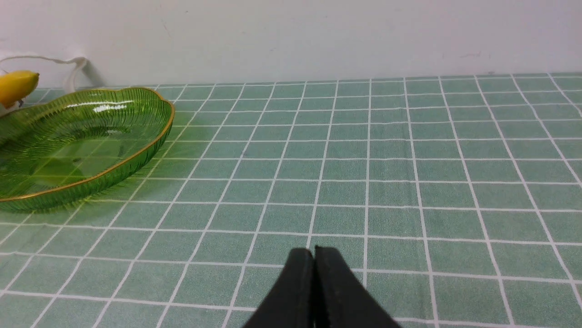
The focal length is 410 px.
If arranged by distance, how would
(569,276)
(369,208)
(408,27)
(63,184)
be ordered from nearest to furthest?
(569,276)
(369,208)
(63,184)
(408,27)

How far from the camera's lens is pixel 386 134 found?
462 millimetres

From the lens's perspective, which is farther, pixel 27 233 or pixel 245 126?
pixel 245 126

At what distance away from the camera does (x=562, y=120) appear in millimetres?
456

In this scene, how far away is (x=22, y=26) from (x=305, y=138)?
475 millimetres

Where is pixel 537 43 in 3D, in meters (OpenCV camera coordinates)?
(0.309, -0.166, 0.538)

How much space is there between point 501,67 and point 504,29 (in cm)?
5.4

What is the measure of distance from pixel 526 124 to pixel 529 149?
0.180 ft

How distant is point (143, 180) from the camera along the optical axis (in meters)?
0.424

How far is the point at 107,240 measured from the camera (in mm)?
352

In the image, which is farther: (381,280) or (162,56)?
(162,56)

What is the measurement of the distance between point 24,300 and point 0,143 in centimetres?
27.5

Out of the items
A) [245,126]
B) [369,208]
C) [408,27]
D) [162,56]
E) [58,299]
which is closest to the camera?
[58,299]

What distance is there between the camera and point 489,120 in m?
0.469

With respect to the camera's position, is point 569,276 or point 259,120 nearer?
point 569,276

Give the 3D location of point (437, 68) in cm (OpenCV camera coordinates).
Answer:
(19.2, -14.4, 57.6)

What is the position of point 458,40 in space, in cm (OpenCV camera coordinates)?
(21.0, -17.3, 54.9)

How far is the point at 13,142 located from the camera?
49.8cm

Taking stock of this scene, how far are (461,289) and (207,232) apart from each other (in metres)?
0.202

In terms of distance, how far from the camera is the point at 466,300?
0.899 feet

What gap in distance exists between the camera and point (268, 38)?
1.896 ft

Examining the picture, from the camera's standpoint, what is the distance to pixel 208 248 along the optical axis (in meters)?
0.334
